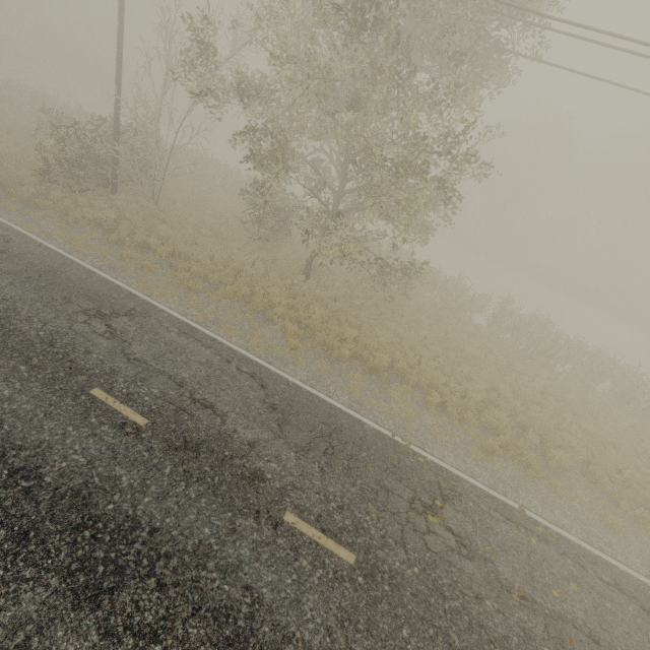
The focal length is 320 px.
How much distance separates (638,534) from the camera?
921 cm

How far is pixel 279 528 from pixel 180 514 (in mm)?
1795

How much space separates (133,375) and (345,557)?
243 inches

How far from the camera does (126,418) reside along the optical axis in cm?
687

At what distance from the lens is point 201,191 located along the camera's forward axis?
23125 millimetres

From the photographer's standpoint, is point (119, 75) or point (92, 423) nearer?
point (92, 423)

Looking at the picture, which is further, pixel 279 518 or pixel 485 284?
pixel 485 284

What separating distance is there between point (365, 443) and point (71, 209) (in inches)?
607

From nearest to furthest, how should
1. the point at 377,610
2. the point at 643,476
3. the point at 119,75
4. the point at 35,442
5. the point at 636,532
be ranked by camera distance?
the point at 377,610, the point at 35,442, the point at 636,532, the point at 643,476, the point at 119,75

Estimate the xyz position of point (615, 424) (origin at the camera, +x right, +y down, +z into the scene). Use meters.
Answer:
(12.26, 4.17, 13.70)

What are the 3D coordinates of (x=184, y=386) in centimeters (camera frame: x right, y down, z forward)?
(-350, 153, 809)

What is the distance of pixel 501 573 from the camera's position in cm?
670

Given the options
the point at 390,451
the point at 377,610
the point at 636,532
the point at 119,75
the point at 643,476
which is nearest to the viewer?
the point at 377,610

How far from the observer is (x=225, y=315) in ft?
38.3

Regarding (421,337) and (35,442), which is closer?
(35,442)

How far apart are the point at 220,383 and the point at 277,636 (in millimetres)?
5276

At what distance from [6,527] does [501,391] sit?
48.8 ft

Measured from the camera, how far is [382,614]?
17.8 feet

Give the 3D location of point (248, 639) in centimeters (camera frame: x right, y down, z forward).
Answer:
(-111, 455, 470)

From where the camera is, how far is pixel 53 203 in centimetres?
1462

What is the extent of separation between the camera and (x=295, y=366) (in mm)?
10547

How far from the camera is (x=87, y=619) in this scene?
4.39 metres
